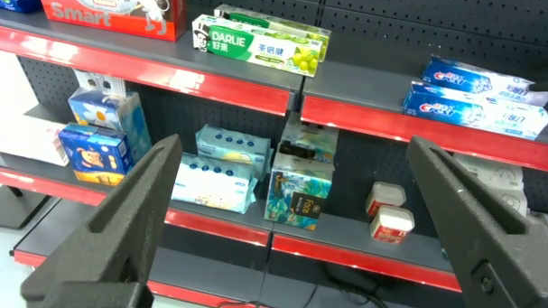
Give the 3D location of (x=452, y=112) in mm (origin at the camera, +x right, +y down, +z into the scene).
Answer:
(271, -63, 444)

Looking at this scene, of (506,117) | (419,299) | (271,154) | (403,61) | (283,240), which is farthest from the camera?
(419,299)

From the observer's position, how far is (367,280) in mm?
1006

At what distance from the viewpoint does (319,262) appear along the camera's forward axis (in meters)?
1.023

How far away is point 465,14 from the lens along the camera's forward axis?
1.982ft

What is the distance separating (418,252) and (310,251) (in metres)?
0.283

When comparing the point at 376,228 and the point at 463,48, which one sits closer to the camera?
the point at 463,48

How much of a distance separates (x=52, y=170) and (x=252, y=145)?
1.757 ft

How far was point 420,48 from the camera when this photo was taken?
661 mm

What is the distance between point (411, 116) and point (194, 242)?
86.1cm

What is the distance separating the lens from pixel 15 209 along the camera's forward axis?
1.225 metres

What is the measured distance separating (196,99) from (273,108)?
0.408m

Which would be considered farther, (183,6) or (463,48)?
(463,48)

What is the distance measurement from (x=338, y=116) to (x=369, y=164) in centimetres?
41.0

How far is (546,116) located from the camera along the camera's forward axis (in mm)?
434

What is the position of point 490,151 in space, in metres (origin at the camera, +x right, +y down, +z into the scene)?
(0.337, -0.004, 0.455)

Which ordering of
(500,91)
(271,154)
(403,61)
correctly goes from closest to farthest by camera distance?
(500,91), (403,61), (271,154)

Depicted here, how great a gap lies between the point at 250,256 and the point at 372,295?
0.444 metres

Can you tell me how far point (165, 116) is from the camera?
2.819ft

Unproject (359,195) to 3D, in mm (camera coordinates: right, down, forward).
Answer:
(250, 121, 854)

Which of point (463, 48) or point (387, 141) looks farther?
point (387, 141)

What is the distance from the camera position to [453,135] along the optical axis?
456mm

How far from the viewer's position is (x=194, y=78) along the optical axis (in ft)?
1.544
